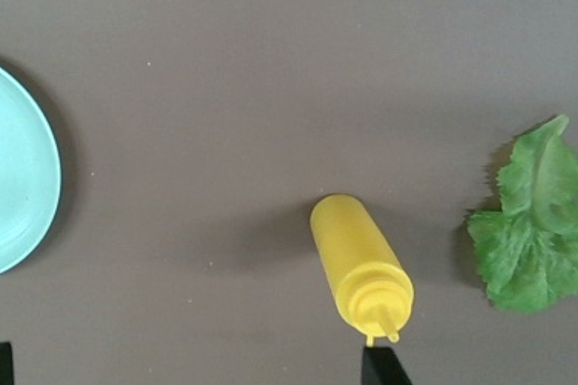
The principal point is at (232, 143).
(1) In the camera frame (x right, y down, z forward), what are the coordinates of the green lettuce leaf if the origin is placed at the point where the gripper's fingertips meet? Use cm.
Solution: (26.8, 2.7, 32.7)
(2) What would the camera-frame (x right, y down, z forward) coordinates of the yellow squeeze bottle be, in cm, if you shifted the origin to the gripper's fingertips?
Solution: (9.3, 2.3, 18.9)
